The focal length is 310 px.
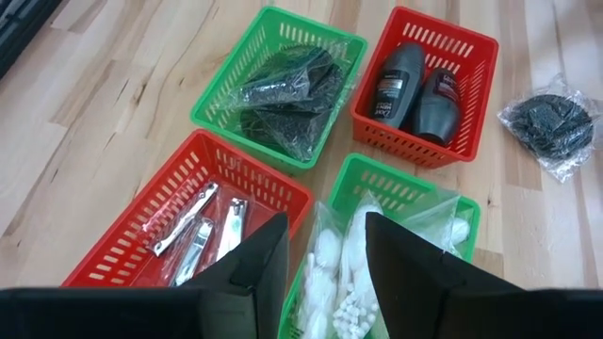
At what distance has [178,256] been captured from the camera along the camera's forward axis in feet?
0.852

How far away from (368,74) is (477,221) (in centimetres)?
15.6

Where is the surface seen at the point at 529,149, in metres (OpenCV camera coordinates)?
(0.244, -0.025, 0.326)

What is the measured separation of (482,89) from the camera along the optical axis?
28.9 centimetres

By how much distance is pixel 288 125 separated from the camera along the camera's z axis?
257 millimetres

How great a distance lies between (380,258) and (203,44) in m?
0.350

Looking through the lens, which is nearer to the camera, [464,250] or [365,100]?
[464,250]

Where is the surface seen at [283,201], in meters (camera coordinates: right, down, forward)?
(-0.017, 0.025, 0.262)

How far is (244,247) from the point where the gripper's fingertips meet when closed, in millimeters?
42

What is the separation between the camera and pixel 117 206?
279 mm

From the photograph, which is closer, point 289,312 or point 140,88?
point 289,312

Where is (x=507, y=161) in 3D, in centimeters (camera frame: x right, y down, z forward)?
(21.7, -1.2, 32.2)

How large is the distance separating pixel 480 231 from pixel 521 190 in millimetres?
68

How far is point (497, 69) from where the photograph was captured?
14.56 inches

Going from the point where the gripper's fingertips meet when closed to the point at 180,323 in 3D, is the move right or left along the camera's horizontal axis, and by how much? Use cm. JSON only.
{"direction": "left", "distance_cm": 2.4}

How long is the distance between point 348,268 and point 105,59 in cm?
34.6

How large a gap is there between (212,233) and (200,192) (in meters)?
0.039

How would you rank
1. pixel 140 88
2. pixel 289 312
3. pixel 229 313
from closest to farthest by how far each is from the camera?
pixel 229 313
pixel 289 312
pixel 140 88

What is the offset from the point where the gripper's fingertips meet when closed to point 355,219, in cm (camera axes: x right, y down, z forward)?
(2.4, 1.2, 9.0)

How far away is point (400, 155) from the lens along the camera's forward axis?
30.6 cm

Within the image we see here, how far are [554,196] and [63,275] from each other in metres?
0.466

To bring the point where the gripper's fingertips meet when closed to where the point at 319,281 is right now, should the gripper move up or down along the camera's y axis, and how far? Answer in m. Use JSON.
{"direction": "down", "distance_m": 0.051}

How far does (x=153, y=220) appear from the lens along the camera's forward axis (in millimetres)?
248

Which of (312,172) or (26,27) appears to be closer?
(312,172)

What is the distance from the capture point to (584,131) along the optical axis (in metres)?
0.329

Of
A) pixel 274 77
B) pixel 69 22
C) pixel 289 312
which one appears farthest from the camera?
pixel 69 22

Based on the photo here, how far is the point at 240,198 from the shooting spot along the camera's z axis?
0.282 meters
